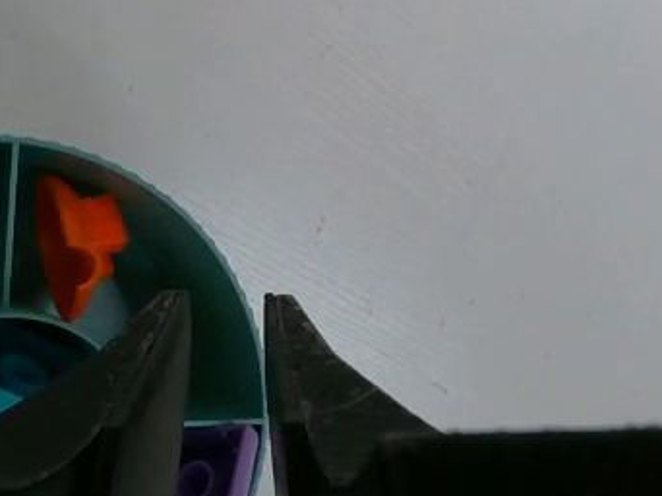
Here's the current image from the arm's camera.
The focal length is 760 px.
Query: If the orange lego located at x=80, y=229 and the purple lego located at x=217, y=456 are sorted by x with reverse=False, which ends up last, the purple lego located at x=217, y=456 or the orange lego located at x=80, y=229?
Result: The purple lego
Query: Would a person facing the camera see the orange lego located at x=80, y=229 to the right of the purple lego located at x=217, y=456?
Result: Yes
